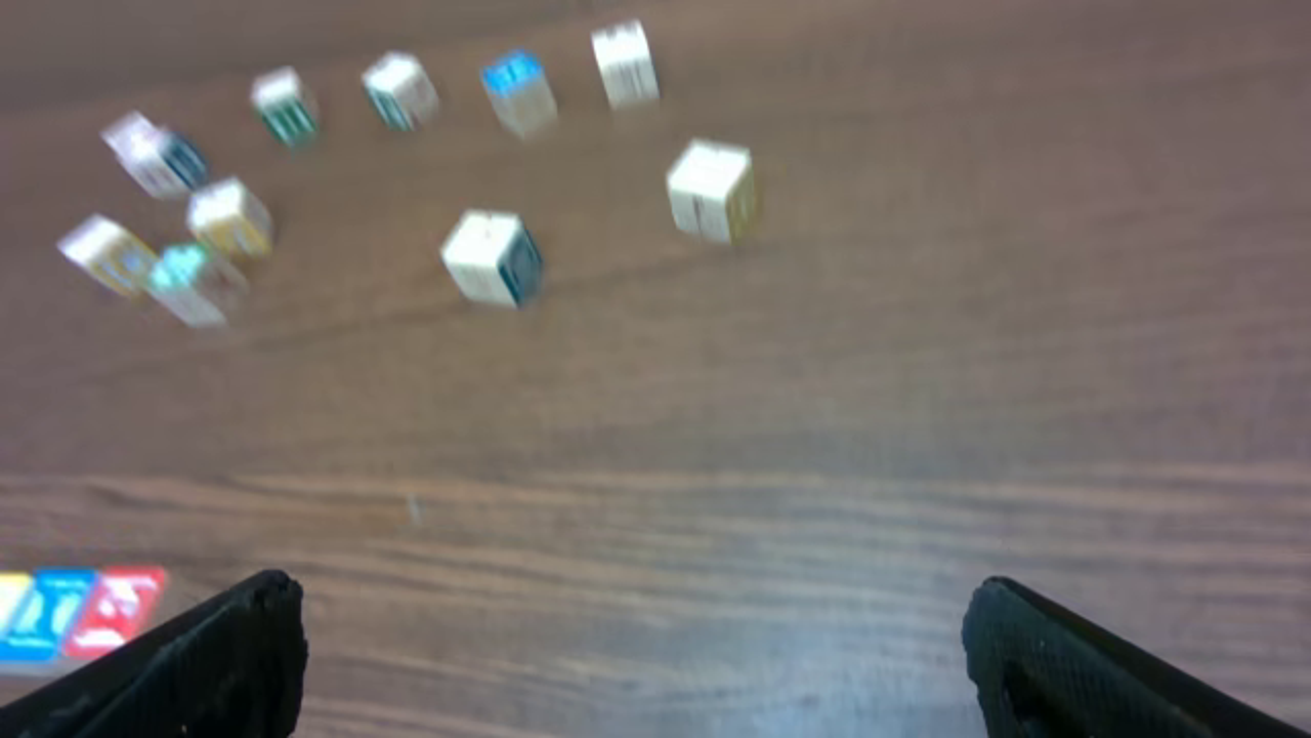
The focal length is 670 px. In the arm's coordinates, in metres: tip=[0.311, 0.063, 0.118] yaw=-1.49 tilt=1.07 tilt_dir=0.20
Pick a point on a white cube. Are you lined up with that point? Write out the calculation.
White cube: pixel (488, 253)
Spot straight below the gripper: (737, 733)
Error right in the image ≈ -0.098 m
Error up in the image ≈ 0.192 m
Image right, in the arm's axes = (cos(yaw), sin(yaw)) = (cos(-1.49), sin(-1.49)) = (0.081, -0.997)
Image up, in the arm's axes = (-sin(yaw), cos(yaw)) = (0.997, 0.081)
Move = error right × image right + error up × image up = -0.098 × (0.081, -0.997) + 0.192 × (0.997, 0.081) = (0.183, 0.113) m
Goal = tip + move = (0.311, 0.063) + (0.183, 0.113) = (0.494, 0.176) m
Distance to move = √(0.183² + 0.113²) = 0.215 m
Lined up (within 0.02 m)? 0.215 ≥ 0.02, so no
